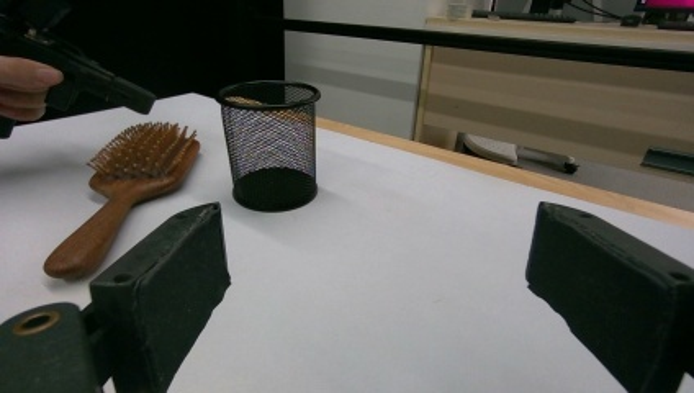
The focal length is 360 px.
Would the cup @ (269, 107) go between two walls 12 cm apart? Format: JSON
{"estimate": true}
